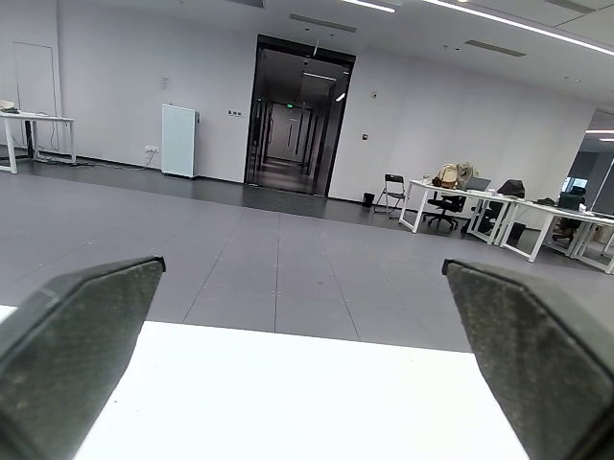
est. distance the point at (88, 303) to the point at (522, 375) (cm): 9
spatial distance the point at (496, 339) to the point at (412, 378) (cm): 36
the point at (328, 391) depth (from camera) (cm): 33
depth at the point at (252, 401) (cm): 31
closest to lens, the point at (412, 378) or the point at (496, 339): point at (496, 339)
